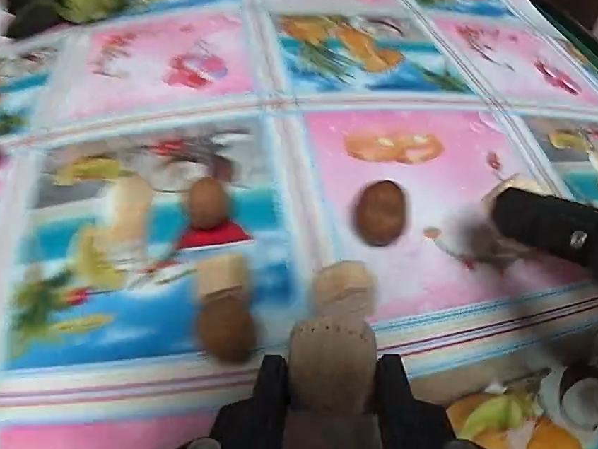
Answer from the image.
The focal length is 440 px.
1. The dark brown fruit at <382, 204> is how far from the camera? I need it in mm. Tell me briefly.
That's 169 millimetres.
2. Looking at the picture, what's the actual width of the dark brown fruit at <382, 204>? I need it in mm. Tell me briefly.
It measures about 21 millimetres.
